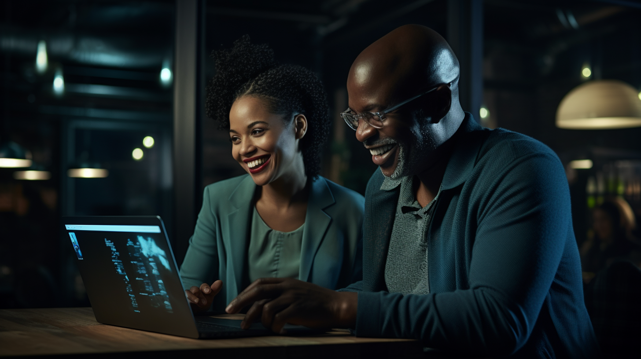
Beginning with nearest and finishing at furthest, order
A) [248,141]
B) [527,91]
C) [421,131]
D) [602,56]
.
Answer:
[421,131] → [248,141] → [602,56] → [527,91]

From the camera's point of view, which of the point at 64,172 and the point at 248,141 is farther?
the point at 64,172

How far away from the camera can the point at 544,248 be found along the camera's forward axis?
117cm

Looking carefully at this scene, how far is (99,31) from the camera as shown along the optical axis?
6.64 m

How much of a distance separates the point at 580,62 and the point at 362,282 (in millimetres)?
6492

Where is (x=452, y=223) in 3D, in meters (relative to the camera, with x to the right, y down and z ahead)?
(0.31, 0.10, 1.36)

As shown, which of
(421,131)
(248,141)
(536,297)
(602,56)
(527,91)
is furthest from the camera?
(527,91)

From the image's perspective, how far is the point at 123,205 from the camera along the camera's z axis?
9.45 metres

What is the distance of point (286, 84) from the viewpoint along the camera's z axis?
201 cm

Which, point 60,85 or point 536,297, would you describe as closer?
point 536,297

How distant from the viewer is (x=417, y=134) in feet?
4.60

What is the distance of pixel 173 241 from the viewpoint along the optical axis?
84.9 inches

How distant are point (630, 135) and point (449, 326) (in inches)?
290

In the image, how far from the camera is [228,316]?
1.51 m

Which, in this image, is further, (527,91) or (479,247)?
(527,91)

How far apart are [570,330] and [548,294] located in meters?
0.10

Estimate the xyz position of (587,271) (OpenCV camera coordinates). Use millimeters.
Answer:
(2406, 830, 5164)

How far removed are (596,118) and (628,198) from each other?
3.76m

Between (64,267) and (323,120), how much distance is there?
25.5ft

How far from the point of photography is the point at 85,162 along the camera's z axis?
770 centimetres

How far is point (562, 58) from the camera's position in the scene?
7547 mm

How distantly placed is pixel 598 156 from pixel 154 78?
6337 millimetres

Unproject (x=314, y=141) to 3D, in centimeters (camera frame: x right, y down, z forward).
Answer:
(-2, -14, 211)
